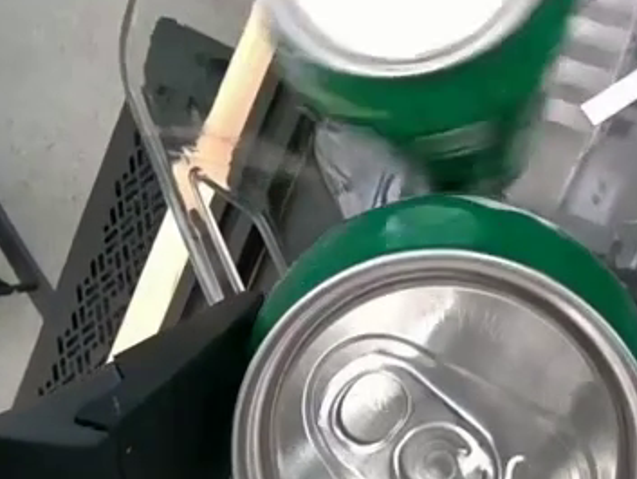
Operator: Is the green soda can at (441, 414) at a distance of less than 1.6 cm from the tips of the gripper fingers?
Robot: No.
